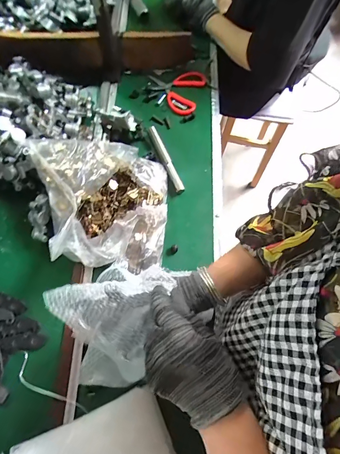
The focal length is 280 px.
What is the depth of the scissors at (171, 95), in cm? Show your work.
Opposite edges: (150, 78), (206, 78)
Actual span parallel to the image plane ≈ 14.9 cm
Span in the image = 206 − 150 = 56 px
Distance = focal length × actual span / span in the image = 280 × 14.9 / 56 = 74.5 cm
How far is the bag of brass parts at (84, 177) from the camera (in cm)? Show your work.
Opposite edges: (38, 176), (166, 176)
Actual span parallel to the image plane ≈ 25.2 cm
Span in the image = 166 − 38 = 128 px
Distance = focal length × actual span / span in the image = 280 × 25.2 / 128 = 55.1 cm
